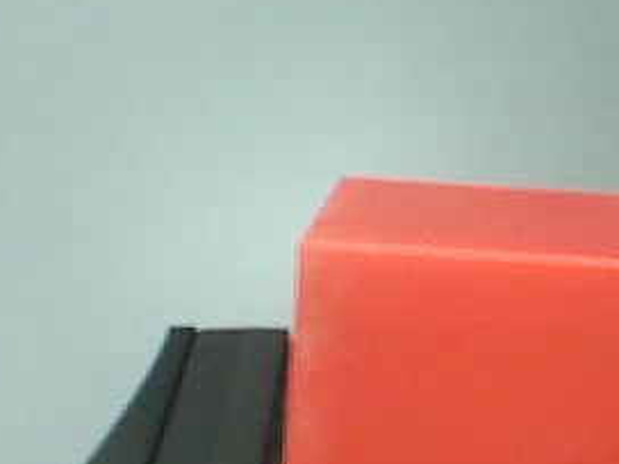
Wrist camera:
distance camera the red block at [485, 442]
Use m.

about 0.09 m

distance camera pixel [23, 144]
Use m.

about 1.31 m

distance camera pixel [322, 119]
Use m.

about 1.35 m

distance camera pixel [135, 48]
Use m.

about 1.46 m

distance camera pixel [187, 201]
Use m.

about 1.33 m

